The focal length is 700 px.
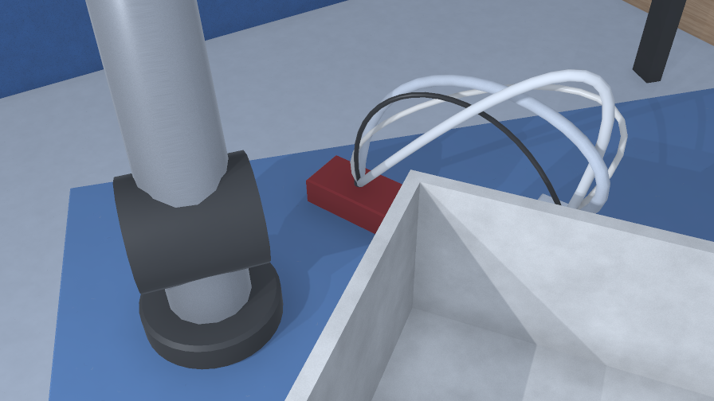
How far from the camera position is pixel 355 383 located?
553mm

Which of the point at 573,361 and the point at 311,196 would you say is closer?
the point at 573,361

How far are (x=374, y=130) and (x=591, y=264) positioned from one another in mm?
269

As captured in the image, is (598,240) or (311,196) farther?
(311,196)

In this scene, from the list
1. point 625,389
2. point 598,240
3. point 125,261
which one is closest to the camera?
point 598,240

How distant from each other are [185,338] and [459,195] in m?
0.283

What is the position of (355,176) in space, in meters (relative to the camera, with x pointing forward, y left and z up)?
(0.788, 0.001, 0.027)

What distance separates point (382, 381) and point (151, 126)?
307 mm

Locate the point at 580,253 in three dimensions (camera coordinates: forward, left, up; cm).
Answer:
(58.1, -18.6, -4.4)

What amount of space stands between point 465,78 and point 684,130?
0.444m

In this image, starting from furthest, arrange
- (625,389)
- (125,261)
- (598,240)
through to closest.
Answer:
(125,261) > (625,389) > (598,240)

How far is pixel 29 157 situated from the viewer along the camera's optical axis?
2441 millimetres

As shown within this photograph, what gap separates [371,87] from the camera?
108.33 inches

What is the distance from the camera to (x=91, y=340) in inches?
27.08

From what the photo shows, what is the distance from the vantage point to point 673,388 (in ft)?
2.083

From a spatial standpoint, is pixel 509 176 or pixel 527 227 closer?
pixel 527 227

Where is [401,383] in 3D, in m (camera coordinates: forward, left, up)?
(0.643, -0.041, -0.168)

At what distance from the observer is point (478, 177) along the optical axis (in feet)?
2.844

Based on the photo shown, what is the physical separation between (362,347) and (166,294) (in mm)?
236

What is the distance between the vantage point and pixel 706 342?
1.936ft

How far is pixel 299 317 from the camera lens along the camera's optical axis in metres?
0.706

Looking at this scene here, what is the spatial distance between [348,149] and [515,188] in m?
0.219

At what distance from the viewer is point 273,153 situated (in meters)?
2.443
